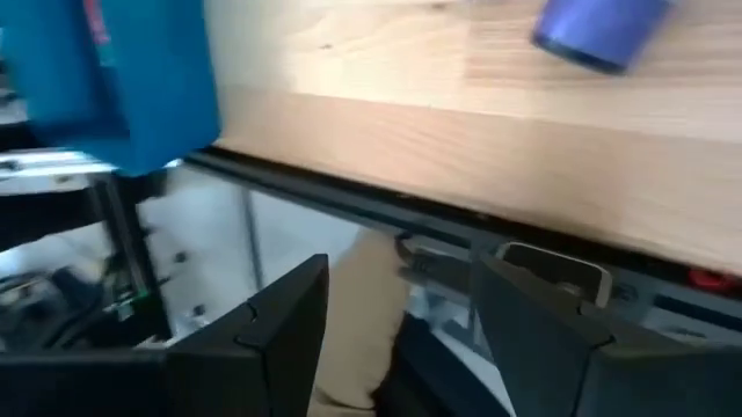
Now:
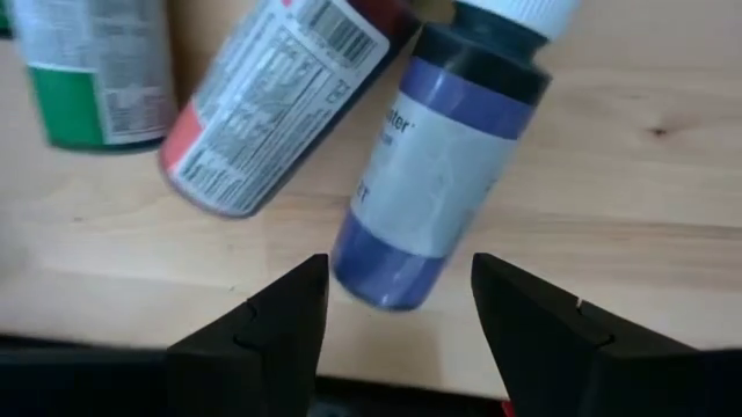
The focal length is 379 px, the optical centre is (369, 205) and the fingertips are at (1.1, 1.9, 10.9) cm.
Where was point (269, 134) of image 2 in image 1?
out of view
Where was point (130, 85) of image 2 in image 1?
out of view
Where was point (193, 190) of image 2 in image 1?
out of view
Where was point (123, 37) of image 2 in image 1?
out of view
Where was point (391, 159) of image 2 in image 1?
out of view
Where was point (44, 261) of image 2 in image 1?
[298, 87]
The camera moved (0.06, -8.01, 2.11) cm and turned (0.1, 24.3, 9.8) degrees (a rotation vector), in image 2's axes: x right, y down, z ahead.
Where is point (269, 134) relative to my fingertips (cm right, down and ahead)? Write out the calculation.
Same point in image 1: out of view, so can't triangulate
Depth: about 9.2 cm
Right of the camera = (x - centre x) * depth / focal length = (269 - 369) * 9.2 / 379 = -2.4 cm
Down from the camera = (y - centre y) * depth / focal length = (134 - 205) * 9.2 / 379 = -1.7 cm
From the fingertips = (right, down, depth) - fingertips = (-2.4, -1.7, 9.2) - (1.1, 1.9, 10.9) = (-3.5, -3.6, -1.7) cm
Between the fingers? no
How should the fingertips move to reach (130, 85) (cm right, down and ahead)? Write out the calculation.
Same point in image 1: out of view, so can't triangulate
Depth: about 9.9 cm
Right of the camera = (x - centre x) * depth / focal length = (130 - 369) * 9.9 / 379 = -6.2 cm
Down from the camera = (y - centre y) * depth / focal length = (85 - 205) * 9.9 / 379 = -3.1 cm
From the fingertips = (right, down, depth) - fingertips = (-6.2, -3.1, 9.9) - (1.1, 1.9, 10.9) = (-7.3, -5.0, -1.0) cm
Between the fingers? no
